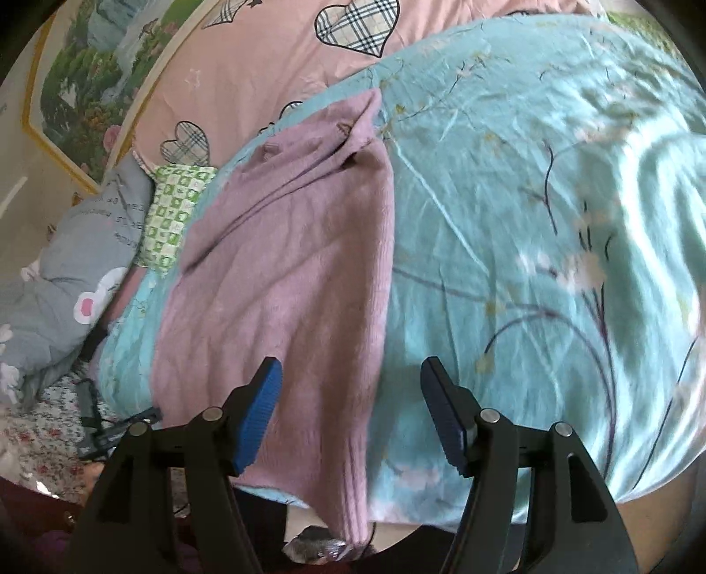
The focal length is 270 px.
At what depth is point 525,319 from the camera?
0.321 feet

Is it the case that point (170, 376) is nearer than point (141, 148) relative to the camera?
Yes

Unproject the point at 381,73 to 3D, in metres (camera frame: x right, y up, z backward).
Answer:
(0.059, 0.408, -0.384)

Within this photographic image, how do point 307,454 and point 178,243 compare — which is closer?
point 307,454

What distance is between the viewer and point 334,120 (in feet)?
1.214

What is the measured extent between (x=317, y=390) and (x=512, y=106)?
290 mm

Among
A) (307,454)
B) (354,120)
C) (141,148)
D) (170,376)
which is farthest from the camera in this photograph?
(141,148)

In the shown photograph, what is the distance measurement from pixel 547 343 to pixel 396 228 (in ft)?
0.416

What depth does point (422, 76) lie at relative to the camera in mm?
308

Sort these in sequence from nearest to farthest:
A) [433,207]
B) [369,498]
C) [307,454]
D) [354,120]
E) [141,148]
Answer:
[369,498] → [307,454] → [433,207] → [354,120] → [141,148]

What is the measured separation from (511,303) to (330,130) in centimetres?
38.6

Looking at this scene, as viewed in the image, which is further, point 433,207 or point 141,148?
point 141,148

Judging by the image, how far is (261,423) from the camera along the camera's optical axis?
8.7 cm

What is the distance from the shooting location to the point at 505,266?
0.115m

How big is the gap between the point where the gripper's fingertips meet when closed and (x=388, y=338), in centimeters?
2.6

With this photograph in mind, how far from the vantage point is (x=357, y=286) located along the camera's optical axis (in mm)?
175

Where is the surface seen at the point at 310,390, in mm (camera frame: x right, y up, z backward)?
(-25, -61, -161)

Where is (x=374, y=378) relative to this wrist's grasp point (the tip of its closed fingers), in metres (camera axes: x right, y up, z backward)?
(0.011, -0.007, -0.004)

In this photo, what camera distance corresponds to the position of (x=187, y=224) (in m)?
0.670

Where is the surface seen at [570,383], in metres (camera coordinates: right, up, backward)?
(0.085, -0.035, -0.075)

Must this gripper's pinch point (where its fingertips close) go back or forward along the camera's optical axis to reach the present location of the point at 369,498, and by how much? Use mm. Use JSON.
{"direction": "back", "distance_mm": 20}

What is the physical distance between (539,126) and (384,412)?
22.8 cm

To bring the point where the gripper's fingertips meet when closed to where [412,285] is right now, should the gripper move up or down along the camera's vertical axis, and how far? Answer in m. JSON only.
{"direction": "up", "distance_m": 0.040}

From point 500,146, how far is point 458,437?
19.3 cm

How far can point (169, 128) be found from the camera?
21.87 inches

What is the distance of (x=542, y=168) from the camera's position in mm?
125

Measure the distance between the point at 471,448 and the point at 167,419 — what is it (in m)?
0.359
